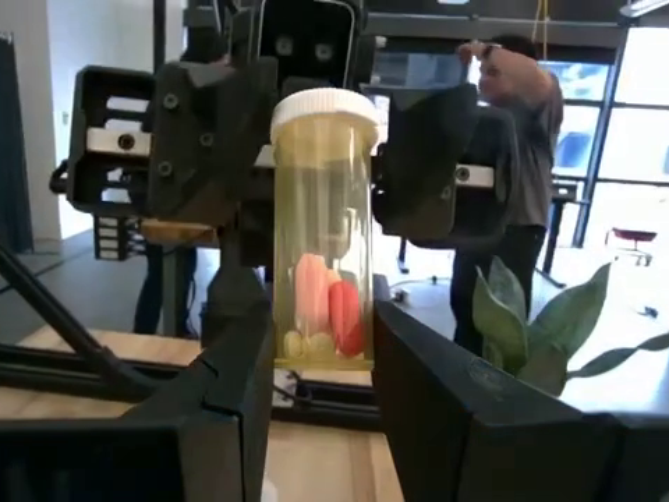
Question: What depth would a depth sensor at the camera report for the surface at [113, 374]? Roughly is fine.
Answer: 0.6 meters.

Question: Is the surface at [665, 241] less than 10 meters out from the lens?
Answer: Yes.

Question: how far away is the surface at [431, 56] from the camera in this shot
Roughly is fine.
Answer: 4.1 meters.

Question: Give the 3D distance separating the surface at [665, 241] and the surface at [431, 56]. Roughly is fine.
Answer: 2.6 meters.

